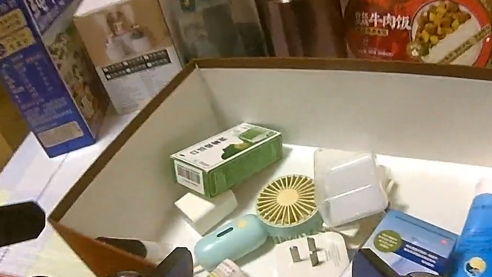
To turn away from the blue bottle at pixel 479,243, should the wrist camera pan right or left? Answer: left
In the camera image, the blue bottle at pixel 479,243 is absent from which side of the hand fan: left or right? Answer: left
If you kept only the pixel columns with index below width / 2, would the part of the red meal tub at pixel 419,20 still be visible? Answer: no
